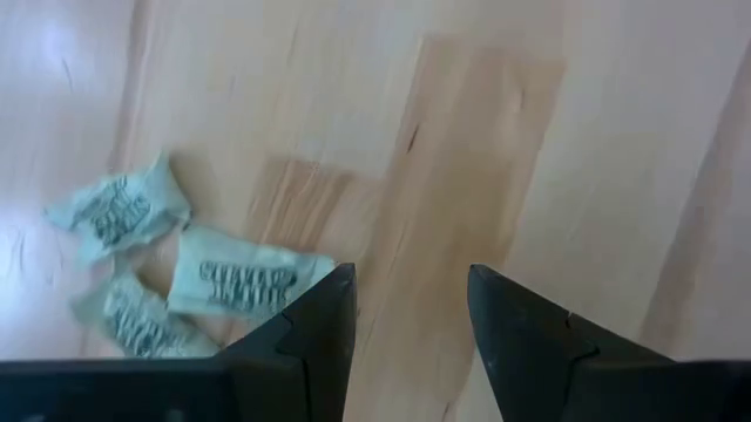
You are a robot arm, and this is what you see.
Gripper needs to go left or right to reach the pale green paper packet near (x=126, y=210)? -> left
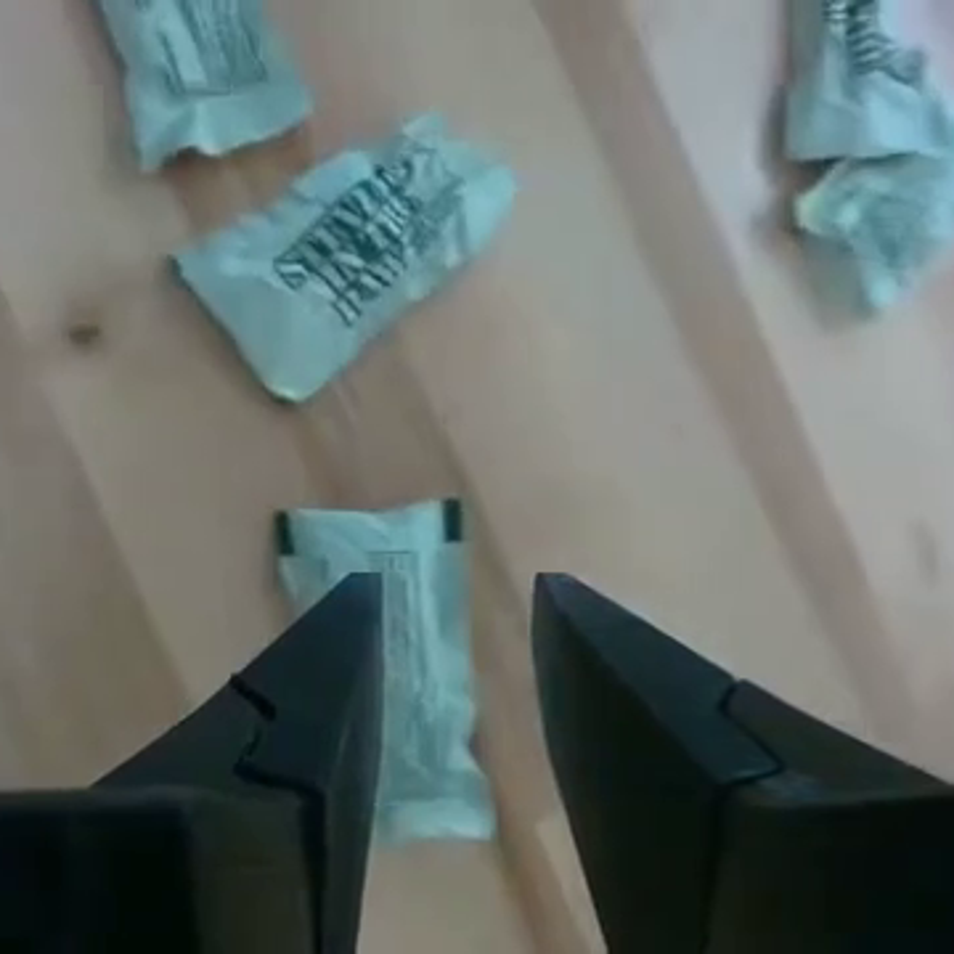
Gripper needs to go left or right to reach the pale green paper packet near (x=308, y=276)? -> left
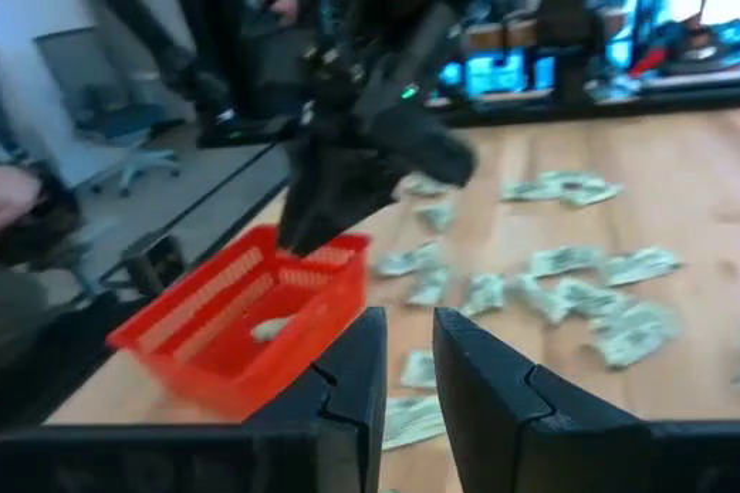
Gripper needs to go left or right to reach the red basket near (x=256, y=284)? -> left
